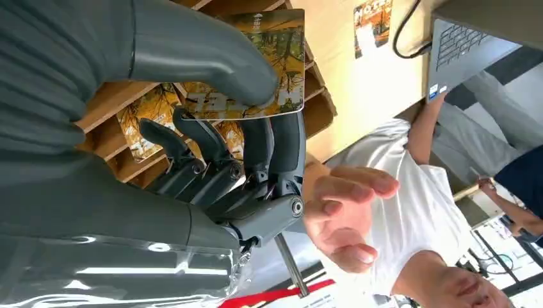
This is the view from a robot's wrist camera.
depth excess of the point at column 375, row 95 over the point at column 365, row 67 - 7.2 centimeters
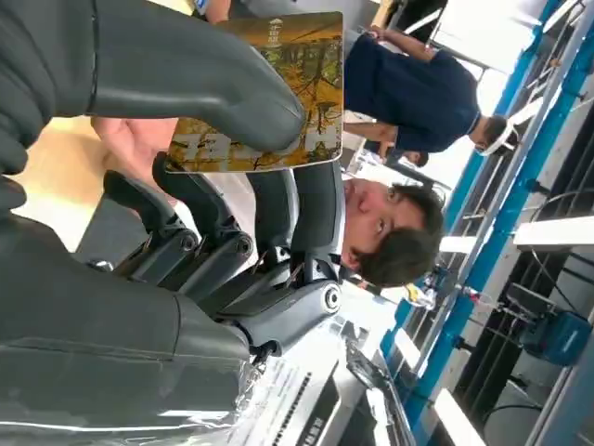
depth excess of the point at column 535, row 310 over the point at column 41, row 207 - 139.3 centimeters
